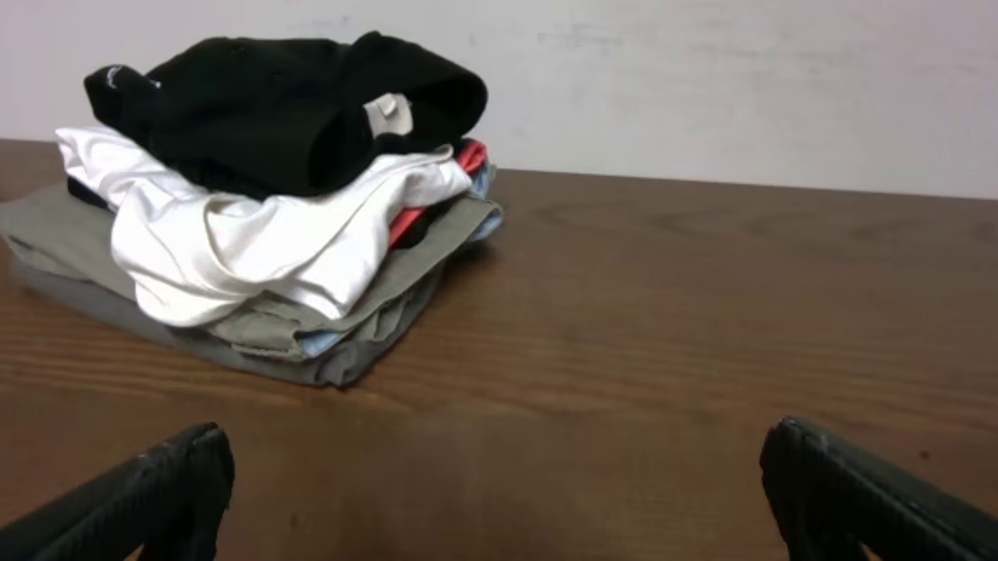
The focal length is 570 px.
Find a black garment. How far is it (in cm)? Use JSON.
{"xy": [246, 115], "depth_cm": 33.4}
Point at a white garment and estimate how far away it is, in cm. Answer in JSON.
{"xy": [211, 247], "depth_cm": 28.1}
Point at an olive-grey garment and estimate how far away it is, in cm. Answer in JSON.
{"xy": [343, 363], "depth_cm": 31.2}
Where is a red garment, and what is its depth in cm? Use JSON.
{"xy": [473, 151], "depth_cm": 42.7}
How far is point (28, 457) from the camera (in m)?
0.28
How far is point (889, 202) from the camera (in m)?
0.62
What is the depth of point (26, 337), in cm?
34.6
